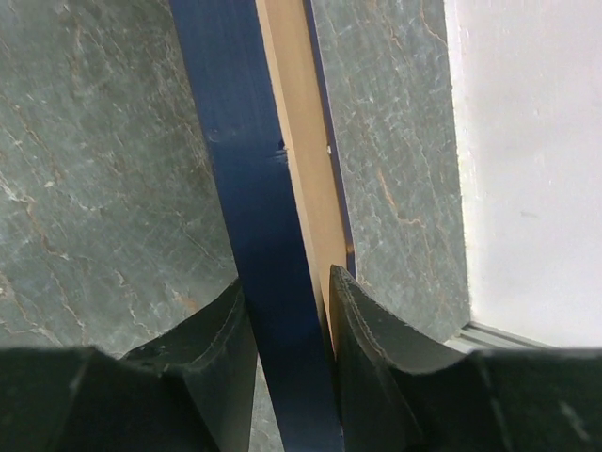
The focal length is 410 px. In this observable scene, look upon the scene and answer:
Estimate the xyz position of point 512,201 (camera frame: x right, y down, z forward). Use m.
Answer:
(0.298, -0.034, 0.572)

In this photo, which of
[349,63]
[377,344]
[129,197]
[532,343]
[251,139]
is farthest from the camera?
[532,343]

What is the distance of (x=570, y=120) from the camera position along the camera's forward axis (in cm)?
48.4

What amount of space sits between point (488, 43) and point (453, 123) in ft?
0.351

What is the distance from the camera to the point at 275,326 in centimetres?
11.6

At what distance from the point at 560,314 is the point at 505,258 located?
0.104 meters

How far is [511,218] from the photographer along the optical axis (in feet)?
1.908

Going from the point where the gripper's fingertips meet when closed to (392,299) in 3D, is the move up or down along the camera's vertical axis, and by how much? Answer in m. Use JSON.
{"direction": "down", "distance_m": 0.078}

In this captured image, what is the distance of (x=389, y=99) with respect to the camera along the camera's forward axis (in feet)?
1.590

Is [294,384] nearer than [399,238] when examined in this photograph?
Yes

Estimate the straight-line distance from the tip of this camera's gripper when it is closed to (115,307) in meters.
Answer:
0.228

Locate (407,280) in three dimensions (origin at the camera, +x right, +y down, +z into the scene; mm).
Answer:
(143, 73, 545)

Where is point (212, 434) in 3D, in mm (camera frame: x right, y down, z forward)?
(-13, 32, 61)

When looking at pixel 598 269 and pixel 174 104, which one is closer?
pixel 174 104

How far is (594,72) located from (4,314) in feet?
1.991

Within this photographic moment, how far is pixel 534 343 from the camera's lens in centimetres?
61.3

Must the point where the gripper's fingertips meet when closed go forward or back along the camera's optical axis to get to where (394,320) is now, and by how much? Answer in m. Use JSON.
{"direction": "back", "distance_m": 0.057}

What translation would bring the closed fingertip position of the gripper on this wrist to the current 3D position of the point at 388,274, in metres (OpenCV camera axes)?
(0.114, 0.044, 0.370)

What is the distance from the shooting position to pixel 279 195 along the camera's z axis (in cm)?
10.5

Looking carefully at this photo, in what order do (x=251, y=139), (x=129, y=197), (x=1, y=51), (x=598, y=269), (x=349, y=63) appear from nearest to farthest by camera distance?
(x=251, y=139) < (x=1, y=51) < (x=129, y=197) < (x=349, y=63) < (x=598, y=269)

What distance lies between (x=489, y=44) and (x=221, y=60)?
54.1 centimetres

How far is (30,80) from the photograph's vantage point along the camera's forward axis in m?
0.270

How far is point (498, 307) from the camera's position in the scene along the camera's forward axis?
64.6 cm

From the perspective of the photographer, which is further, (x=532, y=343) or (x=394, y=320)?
(x=532, y=343)

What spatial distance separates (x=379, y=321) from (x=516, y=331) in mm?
646

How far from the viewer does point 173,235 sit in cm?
34.1
